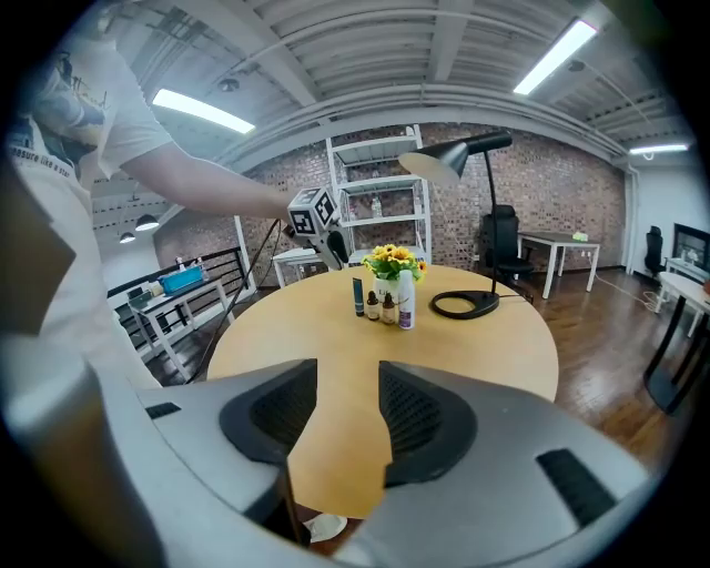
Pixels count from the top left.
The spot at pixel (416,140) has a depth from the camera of 139.2 centimeters.
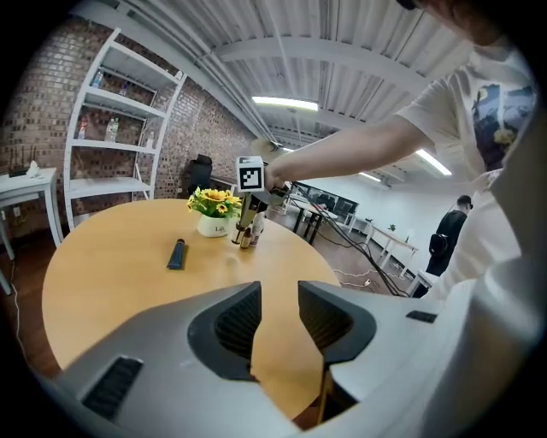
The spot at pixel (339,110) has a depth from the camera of 220.8 centimeters.
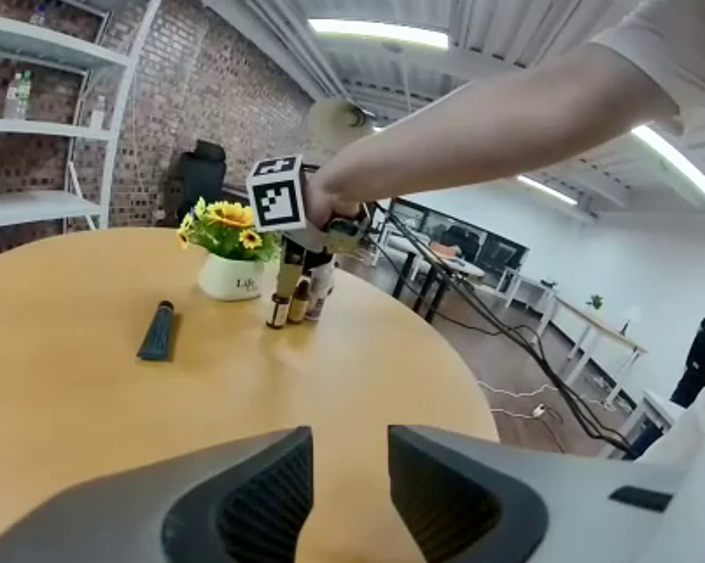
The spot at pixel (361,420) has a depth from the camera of 30.3 centimeters.
